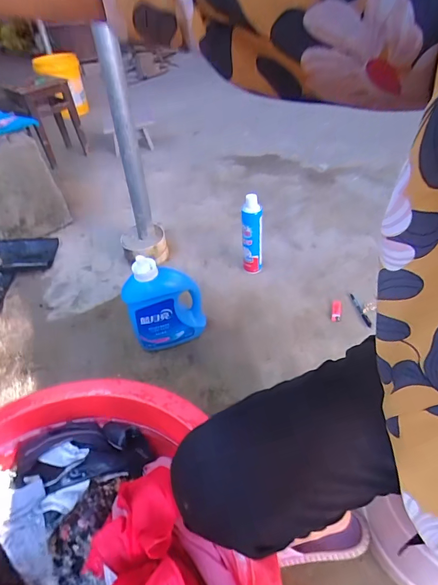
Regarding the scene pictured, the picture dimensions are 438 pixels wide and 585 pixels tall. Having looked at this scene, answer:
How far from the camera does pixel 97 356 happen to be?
1.057 m

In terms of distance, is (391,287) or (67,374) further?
(67,374)

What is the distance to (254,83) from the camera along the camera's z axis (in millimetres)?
242

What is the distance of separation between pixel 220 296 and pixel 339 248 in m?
0.517

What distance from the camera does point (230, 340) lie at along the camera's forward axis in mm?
1068

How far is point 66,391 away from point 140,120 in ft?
6.342

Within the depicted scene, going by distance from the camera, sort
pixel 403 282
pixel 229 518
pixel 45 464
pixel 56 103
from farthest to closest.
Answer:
1. pixel 56 103
2. pixel 45 464
3. pixel 229 518
4. pixel 403 282

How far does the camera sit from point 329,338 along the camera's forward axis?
1073 millimetres

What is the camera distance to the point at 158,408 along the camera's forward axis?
2.357 feet

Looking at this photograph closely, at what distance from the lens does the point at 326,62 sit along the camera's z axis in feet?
0.658

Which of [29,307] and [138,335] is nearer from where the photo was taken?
[138,335]

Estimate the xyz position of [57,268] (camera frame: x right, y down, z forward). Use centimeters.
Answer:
(-63.6, -9.4, 142.3)

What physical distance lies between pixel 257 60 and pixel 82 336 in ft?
3.597

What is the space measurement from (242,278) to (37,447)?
796 millimetres

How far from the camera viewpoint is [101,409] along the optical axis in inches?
30.39

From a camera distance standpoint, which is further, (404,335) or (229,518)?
(229,518)

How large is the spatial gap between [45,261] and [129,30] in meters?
1.370

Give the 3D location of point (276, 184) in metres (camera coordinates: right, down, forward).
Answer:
(0.275, -0.514, 1.730)

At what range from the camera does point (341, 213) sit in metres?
1.520

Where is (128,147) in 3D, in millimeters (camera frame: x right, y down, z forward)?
(-282, -453, 1129)

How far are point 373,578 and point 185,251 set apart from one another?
110.0cm

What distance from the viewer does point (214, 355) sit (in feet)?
3.380

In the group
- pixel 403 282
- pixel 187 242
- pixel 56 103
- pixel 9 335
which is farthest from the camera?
pixel 56 103
